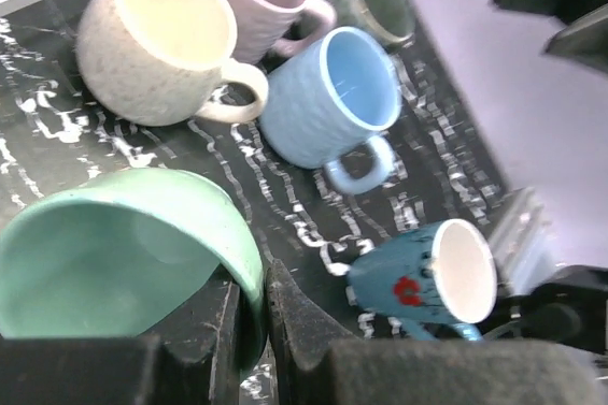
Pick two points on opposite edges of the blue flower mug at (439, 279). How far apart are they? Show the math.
Real span ~ 12.3 cm
Endpoints: (348, 279), (496, 279)
Span in pixels = 496 - 348 = 148 px
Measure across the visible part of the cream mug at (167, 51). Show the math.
Real span ~ 10.5 cm
Endpoints: (90, 90), (235, 18)
Span in pixels = sqrt((235 - 90)**2 + (90 - 18)**2) = 162 px
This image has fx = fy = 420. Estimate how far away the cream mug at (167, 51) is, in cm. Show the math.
Distance from the camera = focal length * real span / span in pixels = 420 * 10.5 / 162 = 27.2 cm
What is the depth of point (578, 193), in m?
0.61
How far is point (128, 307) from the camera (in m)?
0.17
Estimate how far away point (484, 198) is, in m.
0.58
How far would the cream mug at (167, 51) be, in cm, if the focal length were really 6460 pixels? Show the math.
Distance from the camera = focal length * real span / span in pixels = 6460 * 10.5 / 162 = 418.7 cm
